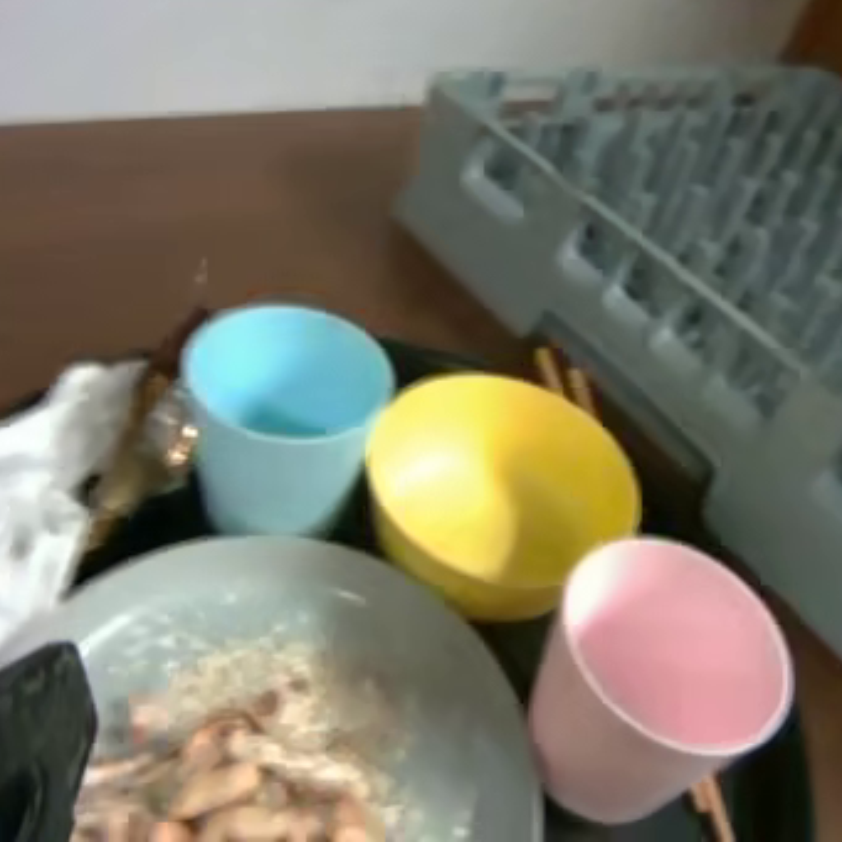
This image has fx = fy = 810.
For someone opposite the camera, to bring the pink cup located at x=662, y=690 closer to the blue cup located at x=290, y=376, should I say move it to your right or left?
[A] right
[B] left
[A]

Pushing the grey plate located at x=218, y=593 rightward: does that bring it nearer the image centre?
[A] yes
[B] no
[A]

